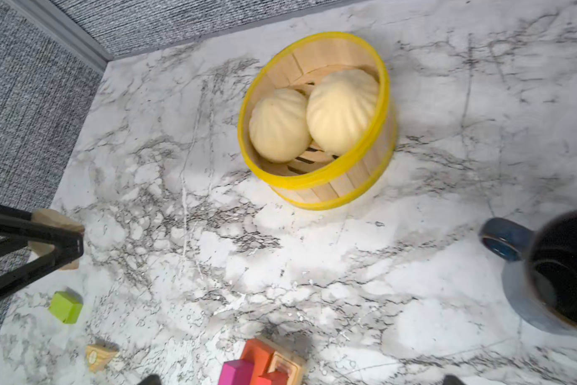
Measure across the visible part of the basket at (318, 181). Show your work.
True span ≈ 17.5 cm
Edges: (267, 64), (379, 176)
Span in pixels = sqrt((379 - 267)^2 + (176 - 64)^2) = 158 px
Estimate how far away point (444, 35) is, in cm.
30.9
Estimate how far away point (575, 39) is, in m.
0.254
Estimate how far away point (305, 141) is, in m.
0.297
